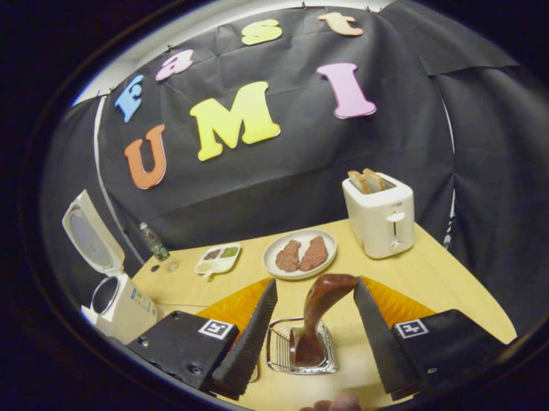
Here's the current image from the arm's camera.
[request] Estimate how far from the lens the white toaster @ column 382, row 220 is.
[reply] 30.4 centimeters
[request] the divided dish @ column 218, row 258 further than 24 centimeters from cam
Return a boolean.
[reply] true
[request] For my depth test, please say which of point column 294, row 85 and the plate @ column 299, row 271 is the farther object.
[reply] point column 294, row 85
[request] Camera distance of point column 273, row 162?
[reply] 68.8 centimeters
